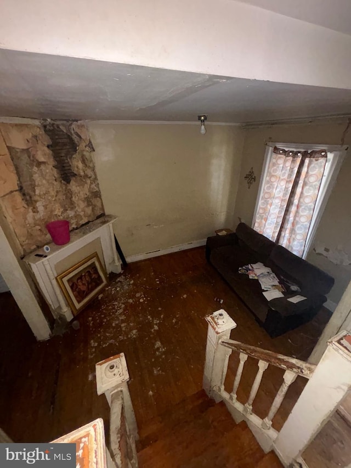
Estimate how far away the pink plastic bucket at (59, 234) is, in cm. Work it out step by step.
Opposite edges: (58, 220), (58, 245)
Actual size ≈ 31.2 cm
Size in pixels = 245 − 220 = 25 px
Focal length ≈ 190 px
Distance from the camera = focal length × actual size ÷ size in pixels = 190 × 31.2 ÷ 25 = 237.1 cm
